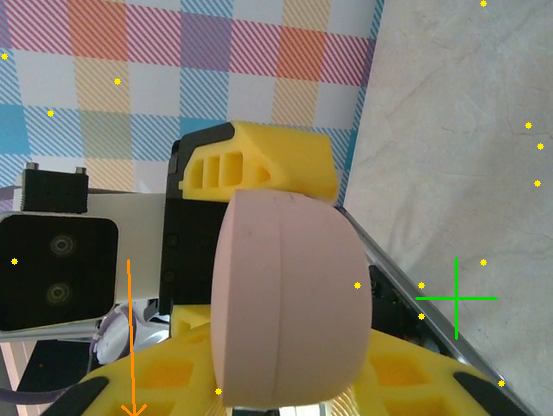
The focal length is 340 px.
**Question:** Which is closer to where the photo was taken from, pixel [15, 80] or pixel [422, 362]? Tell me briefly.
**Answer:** Pixel [422, 362] is closer.

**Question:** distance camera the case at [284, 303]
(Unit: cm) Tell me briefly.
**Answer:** 5.9cm from the camera.

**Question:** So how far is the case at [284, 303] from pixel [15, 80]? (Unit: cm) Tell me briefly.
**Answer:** Just about 70.1cm.

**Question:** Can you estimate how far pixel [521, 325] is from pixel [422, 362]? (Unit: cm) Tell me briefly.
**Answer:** Around 33.9cm.

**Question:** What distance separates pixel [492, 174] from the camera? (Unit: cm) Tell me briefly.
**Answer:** I'd say 35.6cm.

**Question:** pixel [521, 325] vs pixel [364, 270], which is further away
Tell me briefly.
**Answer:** Pixel [521, 325], by depth.

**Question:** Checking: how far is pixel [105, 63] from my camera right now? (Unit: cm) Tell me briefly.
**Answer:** Somewhere near 57.6cm.

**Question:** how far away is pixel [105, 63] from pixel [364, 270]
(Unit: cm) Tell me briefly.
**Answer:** I get 64.8cm.

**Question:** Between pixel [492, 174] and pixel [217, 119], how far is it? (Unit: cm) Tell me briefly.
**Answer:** It's about 46.7cm.

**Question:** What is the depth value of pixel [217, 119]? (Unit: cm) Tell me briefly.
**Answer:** Around 64.9cm.

